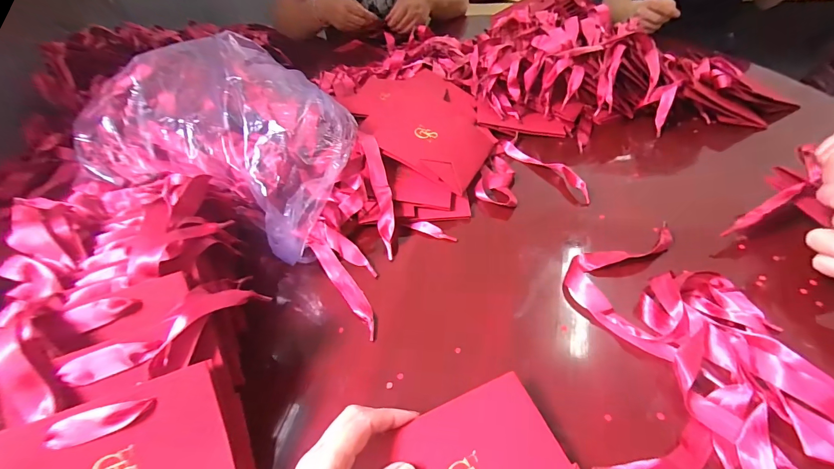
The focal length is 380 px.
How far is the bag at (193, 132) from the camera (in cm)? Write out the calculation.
Endpoints: (101, 85), (335, 183)
Actual size ≈ 31.6 cm
Size in the image = √((335 − 101)² + (183 − 85)²) = 254 px
Distance from the camera = focal length × actual size ÷ size in the image = 380 × 31.6 ÷ 254 = 47.3 cm
